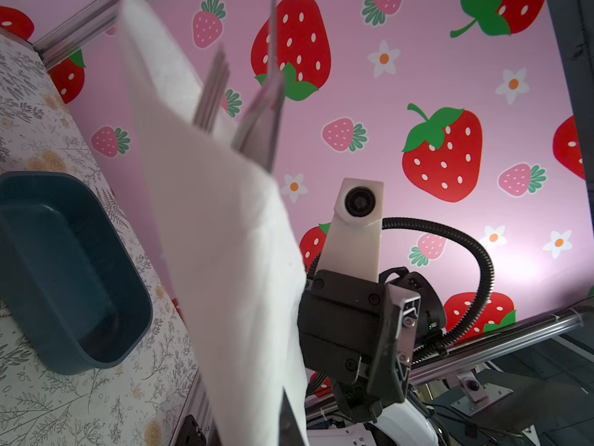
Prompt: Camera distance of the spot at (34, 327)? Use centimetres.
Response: Looks like 25.2 centimetres.

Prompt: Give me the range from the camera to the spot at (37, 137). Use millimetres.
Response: Estimated at 398 millimetres.

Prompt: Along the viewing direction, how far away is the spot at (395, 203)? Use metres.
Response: 0.663 metres or so.

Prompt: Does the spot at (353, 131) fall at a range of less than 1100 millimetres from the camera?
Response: Yes.

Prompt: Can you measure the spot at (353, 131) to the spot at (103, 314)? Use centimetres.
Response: I get 58.6 centimetres.

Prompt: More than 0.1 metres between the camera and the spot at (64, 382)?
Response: Yes.

